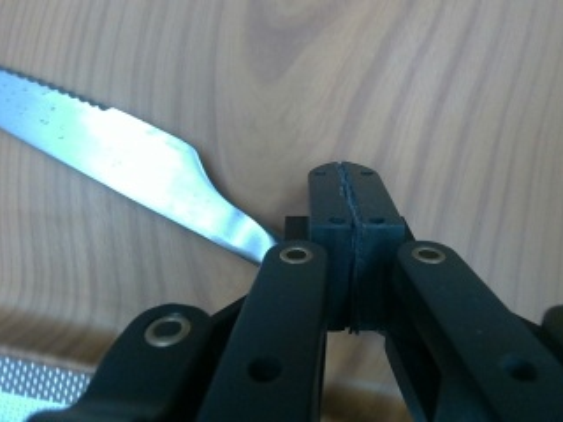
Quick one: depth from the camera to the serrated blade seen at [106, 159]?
11.4 cm

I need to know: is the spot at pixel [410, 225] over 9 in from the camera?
no

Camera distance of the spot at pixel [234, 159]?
11.3 cm

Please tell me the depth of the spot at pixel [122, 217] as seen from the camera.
11.5 cm

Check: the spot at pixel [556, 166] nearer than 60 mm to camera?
no

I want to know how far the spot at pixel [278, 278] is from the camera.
6.8 cm

